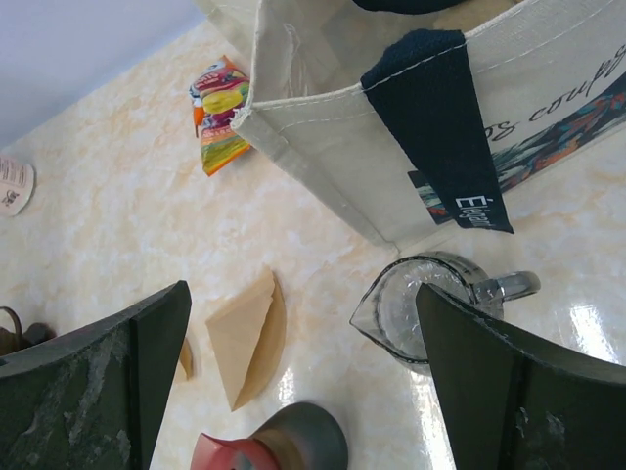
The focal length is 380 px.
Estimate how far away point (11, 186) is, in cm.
68.1
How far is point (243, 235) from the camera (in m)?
0.475
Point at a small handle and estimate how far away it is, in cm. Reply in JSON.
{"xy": [518, 284], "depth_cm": 27.2}
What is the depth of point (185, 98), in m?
0.579
